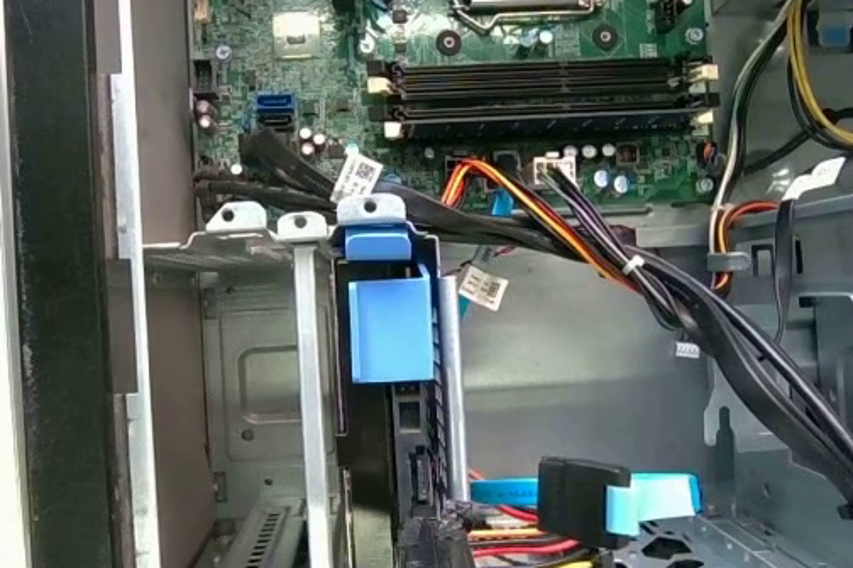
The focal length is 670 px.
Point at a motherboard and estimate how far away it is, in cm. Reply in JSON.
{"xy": [420, 22], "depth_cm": 31.2}
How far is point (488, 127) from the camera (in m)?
0.294
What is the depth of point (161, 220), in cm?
24.3
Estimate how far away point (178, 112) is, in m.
0.284
